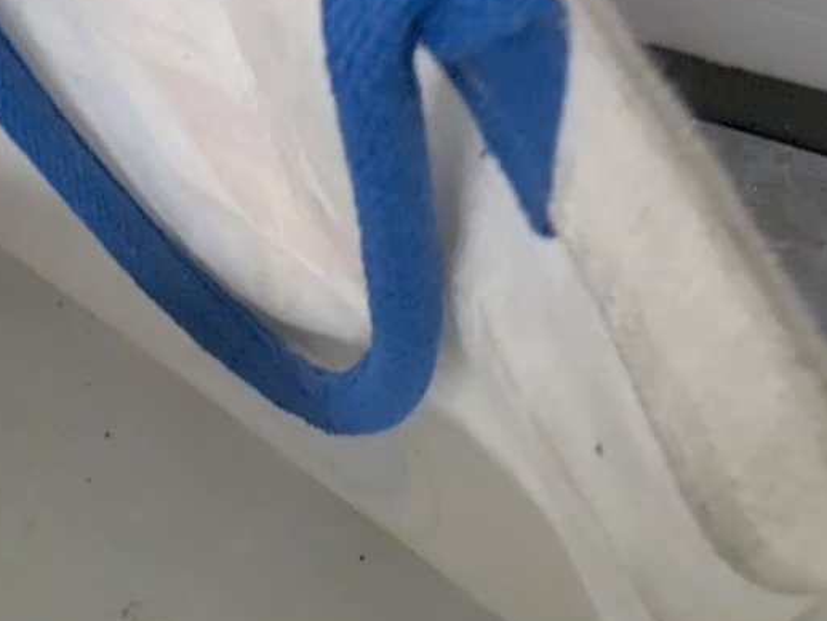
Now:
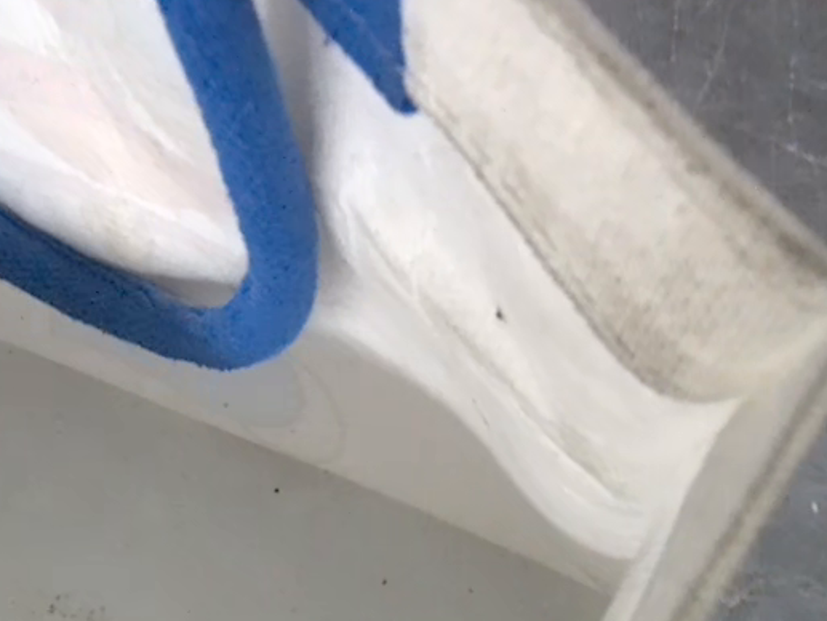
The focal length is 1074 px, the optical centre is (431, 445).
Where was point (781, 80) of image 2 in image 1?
out of view
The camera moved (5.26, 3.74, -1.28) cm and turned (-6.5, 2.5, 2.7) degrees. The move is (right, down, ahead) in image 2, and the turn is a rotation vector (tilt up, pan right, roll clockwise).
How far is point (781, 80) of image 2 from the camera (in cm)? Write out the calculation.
Same point in image 1: out of view, so can't triangulate
Depth ≈ 34.6 cm
